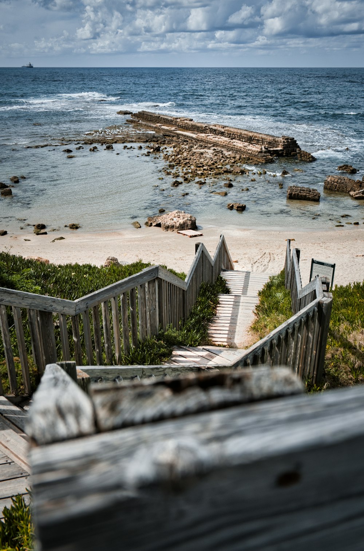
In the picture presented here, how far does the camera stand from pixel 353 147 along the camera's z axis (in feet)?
134

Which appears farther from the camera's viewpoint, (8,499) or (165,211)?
(165,211)

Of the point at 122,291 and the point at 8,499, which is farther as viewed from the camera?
the point at 122,291

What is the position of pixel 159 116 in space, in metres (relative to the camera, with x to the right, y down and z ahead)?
(-2.92, -20.72, 55.47)

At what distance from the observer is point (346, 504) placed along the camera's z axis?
747mm

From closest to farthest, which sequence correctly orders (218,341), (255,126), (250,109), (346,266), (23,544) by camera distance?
(23,544) < (218,341) < (346,266) < (255,126) < (250,109)

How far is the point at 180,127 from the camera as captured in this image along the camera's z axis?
49.9 meters

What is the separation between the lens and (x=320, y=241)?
1903 cm

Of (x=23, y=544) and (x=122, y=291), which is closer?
(x=23, y=544)

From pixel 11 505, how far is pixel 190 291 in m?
4.96

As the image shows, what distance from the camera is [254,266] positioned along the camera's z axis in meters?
16.1

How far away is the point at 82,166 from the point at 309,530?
34.3 metres

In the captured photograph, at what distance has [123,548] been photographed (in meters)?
0.67

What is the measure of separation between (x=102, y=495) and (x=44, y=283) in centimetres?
845

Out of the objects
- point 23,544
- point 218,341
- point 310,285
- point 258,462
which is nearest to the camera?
point 258,462

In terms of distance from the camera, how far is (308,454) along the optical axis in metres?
0.71

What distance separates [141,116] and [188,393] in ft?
203

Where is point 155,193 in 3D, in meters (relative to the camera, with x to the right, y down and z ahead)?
(-1.61, -5.09, 26.28)

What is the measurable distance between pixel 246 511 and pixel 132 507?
19 cm

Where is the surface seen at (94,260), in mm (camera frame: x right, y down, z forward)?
(-3240, -566, 15719)

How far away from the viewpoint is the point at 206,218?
73.8 ft

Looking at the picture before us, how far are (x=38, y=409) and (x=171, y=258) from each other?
15.7 metres

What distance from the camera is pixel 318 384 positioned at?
5.34 meters
